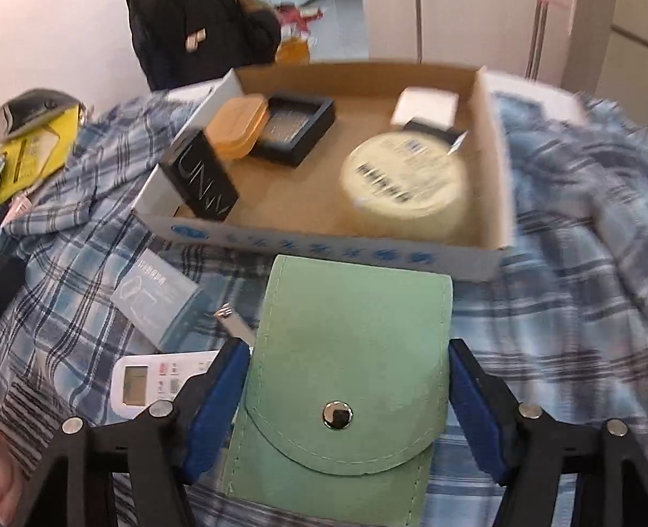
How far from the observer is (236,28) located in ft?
3.437

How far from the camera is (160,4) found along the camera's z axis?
2.943 ft

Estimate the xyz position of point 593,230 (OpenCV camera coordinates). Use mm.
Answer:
(176, -20, 163)

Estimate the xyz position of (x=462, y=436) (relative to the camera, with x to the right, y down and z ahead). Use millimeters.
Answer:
(67, 87, 138)

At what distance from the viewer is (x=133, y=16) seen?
0.915m

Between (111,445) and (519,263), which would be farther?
(519,263)

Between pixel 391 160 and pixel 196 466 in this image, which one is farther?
pixel 391 160

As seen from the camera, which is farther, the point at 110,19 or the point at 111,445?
the point at 110,19

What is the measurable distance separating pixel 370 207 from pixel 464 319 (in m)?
0.081

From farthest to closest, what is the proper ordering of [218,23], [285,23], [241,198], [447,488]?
[285,23] → [218,23] → [241,198] → [447,488]

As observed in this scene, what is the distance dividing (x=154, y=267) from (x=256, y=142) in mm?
125

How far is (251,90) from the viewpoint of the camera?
300 mm

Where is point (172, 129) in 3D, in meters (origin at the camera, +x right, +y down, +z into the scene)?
(-0.166, -0.143, 0.311)

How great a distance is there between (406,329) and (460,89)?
24.0cm

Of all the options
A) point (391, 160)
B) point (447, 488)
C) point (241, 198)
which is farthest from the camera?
point (241, 198)

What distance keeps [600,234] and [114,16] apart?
7.038 feet

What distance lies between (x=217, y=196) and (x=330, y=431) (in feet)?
0.587

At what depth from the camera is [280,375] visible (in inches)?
4.18

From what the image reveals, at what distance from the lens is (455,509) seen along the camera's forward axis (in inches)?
4.65

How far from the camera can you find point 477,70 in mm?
220

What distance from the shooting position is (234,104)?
0.811ft

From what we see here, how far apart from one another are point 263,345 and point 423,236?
0.094 meters

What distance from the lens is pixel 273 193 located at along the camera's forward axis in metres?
0.241
